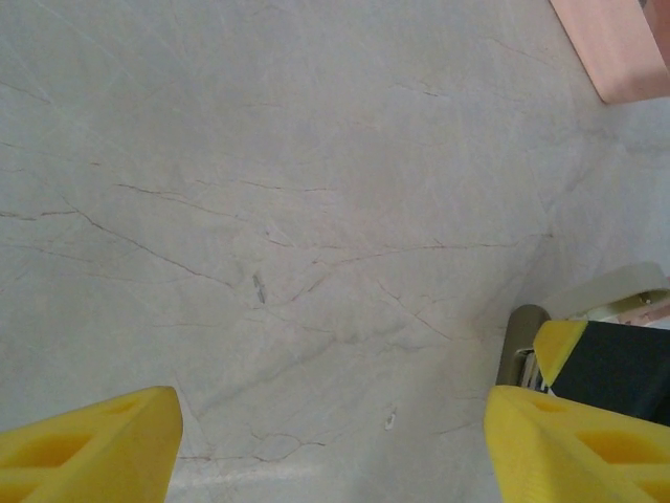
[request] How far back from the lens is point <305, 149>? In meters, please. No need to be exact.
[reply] 0.18 m
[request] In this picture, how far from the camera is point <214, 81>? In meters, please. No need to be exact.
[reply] 0.16 m
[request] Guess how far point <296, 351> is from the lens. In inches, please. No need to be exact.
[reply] 7 in
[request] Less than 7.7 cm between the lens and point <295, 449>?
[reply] no
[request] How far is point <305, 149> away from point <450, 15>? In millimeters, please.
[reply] 121 mm
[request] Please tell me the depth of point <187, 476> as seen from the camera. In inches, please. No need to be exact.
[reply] 6 in
